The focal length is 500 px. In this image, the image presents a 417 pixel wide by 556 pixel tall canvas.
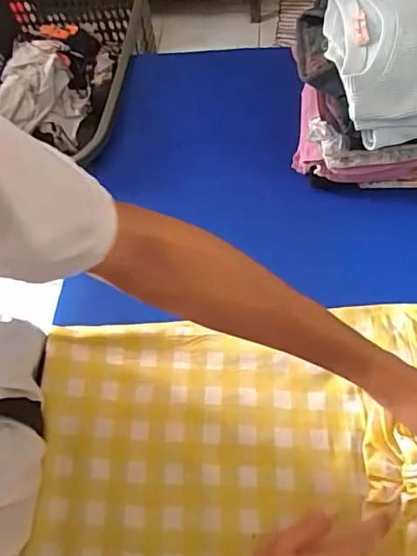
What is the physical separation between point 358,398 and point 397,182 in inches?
11.62

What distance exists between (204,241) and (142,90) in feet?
1.682

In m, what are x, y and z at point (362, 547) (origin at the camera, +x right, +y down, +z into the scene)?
(0.139, 0.228, 0.481)

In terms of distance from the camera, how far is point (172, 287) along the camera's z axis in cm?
39.7

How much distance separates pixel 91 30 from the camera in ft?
3.571

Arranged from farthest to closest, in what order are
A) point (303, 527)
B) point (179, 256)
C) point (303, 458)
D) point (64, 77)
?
point (64, 77) > point (303, 458) > point (303, 527) > point (179, 256)

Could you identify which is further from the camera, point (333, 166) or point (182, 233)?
point (333, 166)

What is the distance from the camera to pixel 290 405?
0.578 metres

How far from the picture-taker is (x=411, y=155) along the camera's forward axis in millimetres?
600

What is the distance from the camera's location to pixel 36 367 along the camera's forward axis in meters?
0.639

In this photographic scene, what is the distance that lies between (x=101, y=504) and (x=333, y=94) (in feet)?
1.658

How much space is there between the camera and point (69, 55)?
1044 millimetres

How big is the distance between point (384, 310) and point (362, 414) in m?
0.123

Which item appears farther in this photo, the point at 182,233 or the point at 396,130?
the point at 396,130

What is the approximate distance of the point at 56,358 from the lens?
0.630 metres

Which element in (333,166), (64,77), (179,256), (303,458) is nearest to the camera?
(179,256)

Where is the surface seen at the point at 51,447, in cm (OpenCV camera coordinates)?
(-15.8, 16.7, 59.7)

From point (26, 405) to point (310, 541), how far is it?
0.286 metres

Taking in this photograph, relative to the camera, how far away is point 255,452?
22.18 inches

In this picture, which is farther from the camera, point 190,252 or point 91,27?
point 91,27

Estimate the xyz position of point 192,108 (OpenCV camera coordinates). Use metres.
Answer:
(-0.025, -0.283, 0.796)

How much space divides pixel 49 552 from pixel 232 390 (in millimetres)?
222

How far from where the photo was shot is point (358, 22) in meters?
0.541
